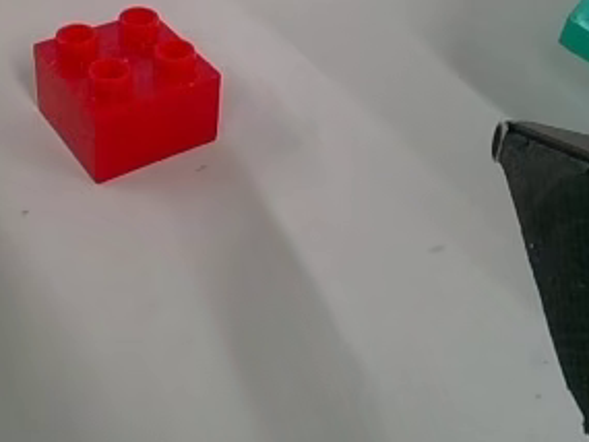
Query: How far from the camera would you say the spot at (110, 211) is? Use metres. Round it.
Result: 0.17 m or so.
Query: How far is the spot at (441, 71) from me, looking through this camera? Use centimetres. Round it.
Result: Depth: 22 cm.
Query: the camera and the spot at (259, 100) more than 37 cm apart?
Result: No.
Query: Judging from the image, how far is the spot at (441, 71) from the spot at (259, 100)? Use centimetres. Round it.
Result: My estimate is 5 cm.
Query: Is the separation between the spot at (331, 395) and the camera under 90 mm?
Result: No.
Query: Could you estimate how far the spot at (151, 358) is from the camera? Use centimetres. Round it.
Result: Around 15 cm.
